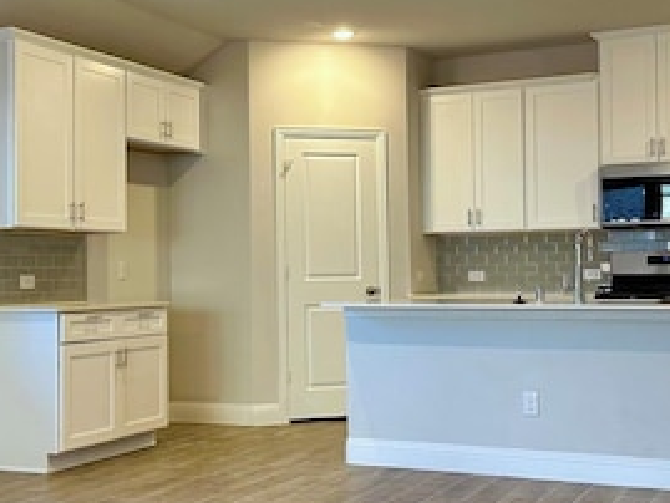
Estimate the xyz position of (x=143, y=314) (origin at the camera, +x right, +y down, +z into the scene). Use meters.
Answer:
(-1.14, 0.38, 6.45)

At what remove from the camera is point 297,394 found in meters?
7.55

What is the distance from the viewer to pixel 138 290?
24.5 ft

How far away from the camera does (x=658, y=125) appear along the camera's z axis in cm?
725

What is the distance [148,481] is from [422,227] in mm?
3268

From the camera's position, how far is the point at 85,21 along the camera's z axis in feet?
21.0

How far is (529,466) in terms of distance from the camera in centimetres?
558

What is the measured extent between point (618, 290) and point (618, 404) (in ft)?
7.47

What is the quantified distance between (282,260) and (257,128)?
93 cm

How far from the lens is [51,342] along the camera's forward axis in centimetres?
572

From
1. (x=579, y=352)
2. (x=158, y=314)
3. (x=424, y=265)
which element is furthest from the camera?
(x=424, y=265)

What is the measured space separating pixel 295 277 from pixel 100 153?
1756 millimetres

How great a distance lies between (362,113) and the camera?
7780 mm

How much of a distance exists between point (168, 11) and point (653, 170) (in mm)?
3300

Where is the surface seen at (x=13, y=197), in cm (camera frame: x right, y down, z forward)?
(-175, -29, 583)

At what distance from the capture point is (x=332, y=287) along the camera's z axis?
7.71 m

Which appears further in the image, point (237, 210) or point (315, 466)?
point (237, 210)

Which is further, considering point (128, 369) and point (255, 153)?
point (255, 153)

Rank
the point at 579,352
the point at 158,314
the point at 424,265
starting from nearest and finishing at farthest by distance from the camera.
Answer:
the point at 579,352
the point at 158,314
the point at 424,265

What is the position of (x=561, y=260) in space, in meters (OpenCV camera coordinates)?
(1.63, 0.06, 8.00)

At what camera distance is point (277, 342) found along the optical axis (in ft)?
24.6

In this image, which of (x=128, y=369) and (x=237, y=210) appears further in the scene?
(x=237, y=210)

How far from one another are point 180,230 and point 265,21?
1.66m
